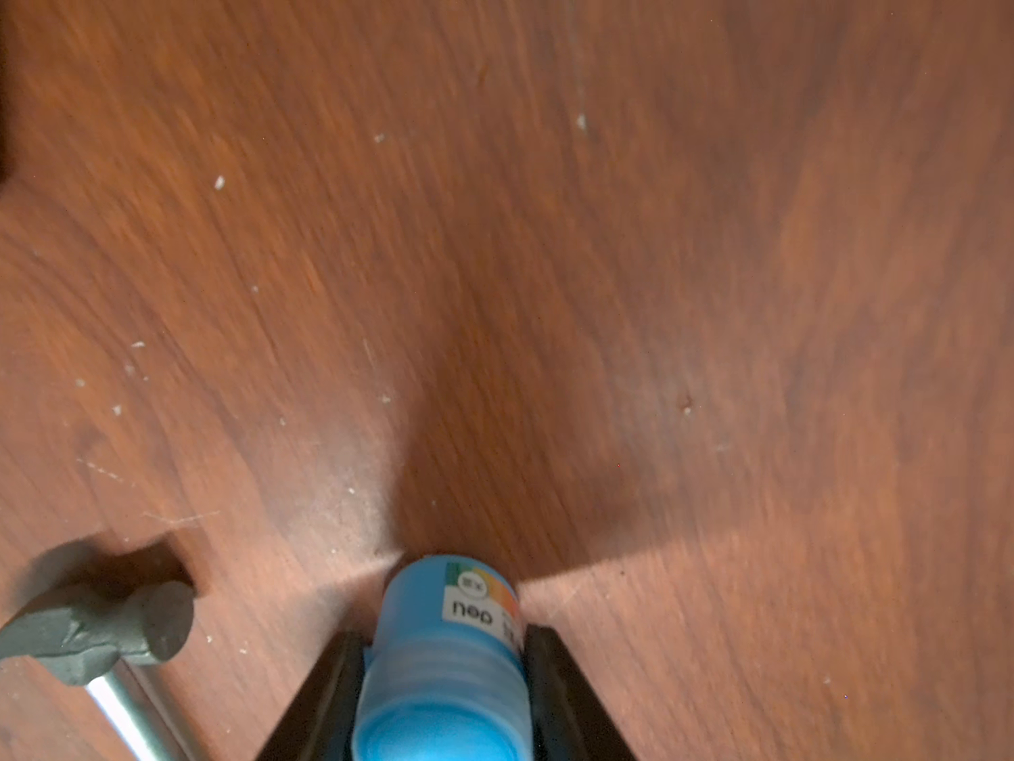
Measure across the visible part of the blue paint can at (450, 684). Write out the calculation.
Real size: about 2.8 cm
Edges: (363, 687), (525, 682)
Size in pixels = sqrt((525 - 363)^2 + (687 - 682)^2) = 162 px
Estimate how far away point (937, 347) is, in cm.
7.4
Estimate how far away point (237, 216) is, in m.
0.077
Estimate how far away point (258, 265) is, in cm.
8.0
